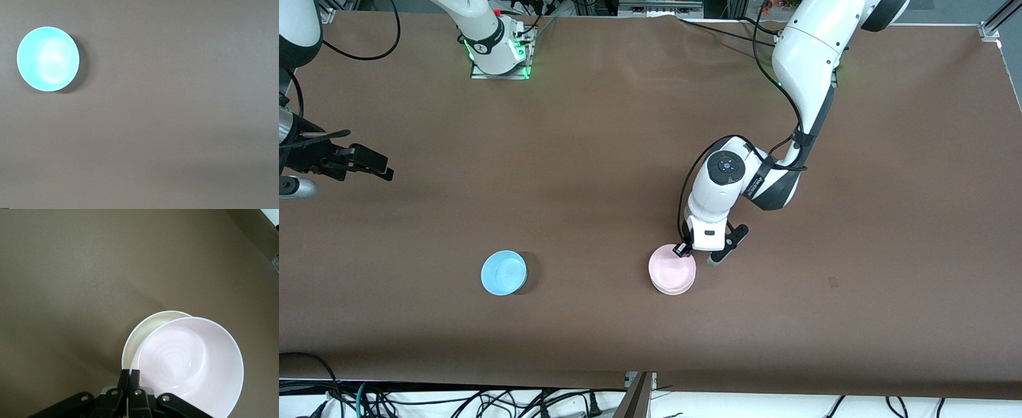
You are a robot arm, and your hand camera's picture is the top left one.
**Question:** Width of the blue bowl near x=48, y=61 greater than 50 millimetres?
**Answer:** yes

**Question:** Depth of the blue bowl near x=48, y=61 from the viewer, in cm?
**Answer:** roughly 53.2 centimetres

